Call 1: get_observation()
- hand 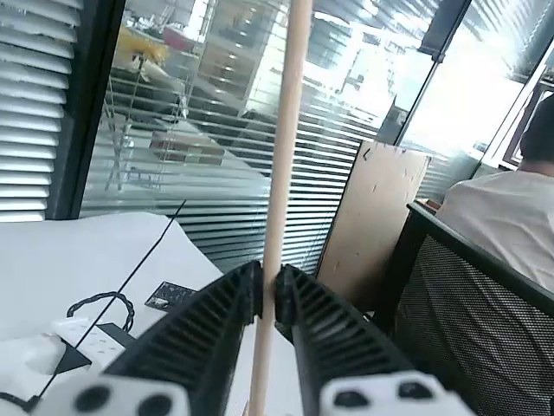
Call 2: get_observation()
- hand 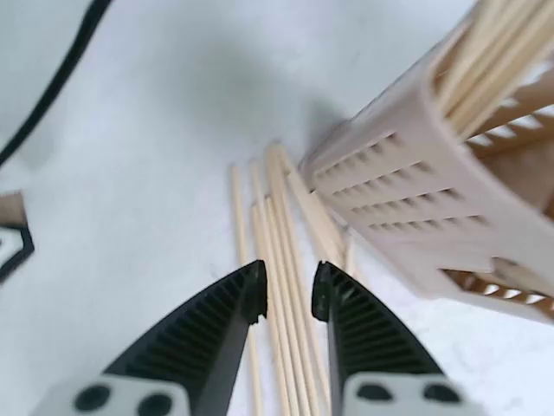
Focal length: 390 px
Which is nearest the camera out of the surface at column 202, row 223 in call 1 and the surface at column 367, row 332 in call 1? the surface at column 367, row 332 in call 1
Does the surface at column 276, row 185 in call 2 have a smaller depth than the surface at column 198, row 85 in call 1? yes
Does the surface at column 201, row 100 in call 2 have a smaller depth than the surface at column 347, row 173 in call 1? yes
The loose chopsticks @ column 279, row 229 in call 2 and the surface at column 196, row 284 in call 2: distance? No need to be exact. 3 in
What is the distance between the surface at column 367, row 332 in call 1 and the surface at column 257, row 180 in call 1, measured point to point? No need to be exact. 34 in
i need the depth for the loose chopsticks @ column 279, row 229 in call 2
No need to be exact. 11 in
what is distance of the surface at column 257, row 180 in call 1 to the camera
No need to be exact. 37 in
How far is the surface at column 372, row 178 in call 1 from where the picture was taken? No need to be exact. 46 in
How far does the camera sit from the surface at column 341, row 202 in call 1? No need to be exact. 44 in
